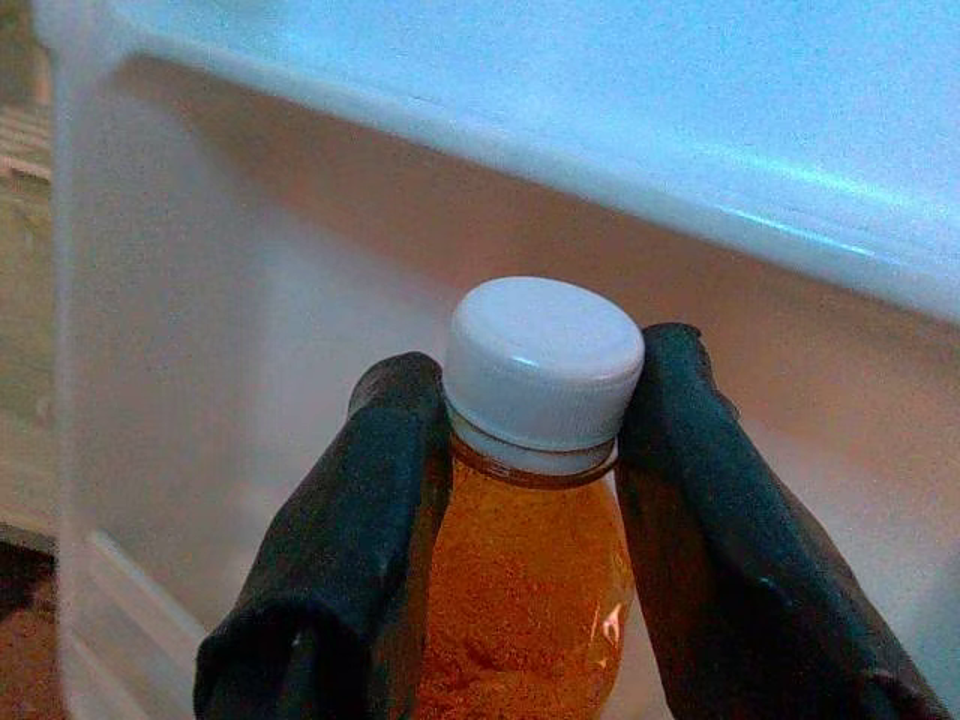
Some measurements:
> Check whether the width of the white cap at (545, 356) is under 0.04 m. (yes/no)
Yes.
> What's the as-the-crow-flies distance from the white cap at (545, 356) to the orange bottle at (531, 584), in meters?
About 0.041 m.
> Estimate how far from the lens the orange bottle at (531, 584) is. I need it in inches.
About 3.8 in.
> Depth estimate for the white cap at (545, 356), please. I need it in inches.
About 3.0 in.
